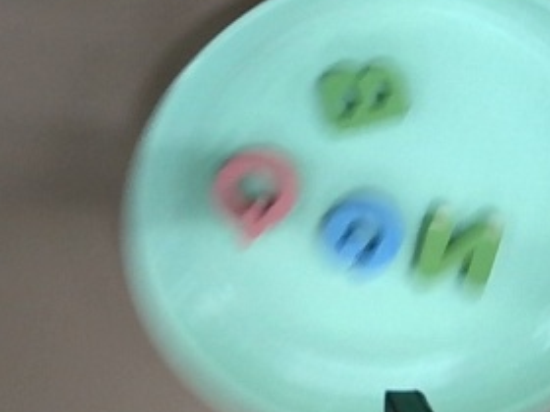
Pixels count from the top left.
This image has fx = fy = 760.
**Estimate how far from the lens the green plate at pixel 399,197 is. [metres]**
0.298 m

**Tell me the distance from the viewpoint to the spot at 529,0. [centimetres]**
25.9 cm

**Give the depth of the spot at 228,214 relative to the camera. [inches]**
11.5 in

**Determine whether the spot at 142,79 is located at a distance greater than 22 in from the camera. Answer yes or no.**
no

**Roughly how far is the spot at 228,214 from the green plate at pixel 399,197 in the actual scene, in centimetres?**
6.6 cm

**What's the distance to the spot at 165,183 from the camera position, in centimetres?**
28.4 cm

